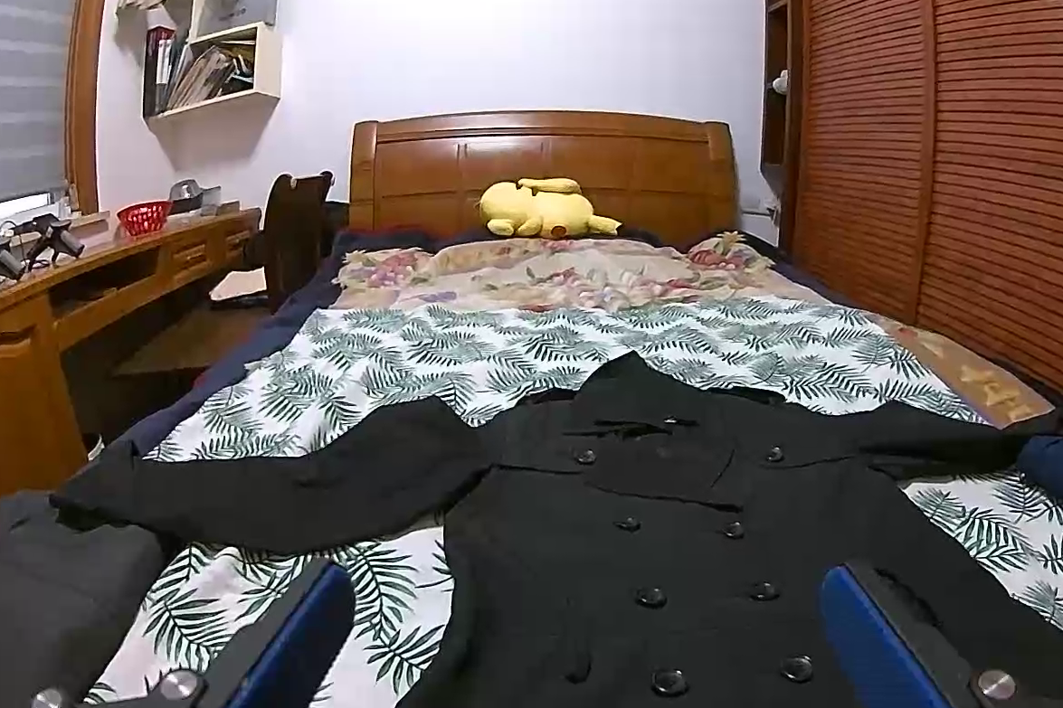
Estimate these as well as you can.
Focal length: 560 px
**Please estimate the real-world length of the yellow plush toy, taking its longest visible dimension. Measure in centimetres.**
37.6 centimeters

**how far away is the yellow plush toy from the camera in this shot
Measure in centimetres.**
175.9 centimeters

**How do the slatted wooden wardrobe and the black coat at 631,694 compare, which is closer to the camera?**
the black coat

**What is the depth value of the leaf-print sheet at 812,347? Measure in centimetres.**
92.9 centimeters

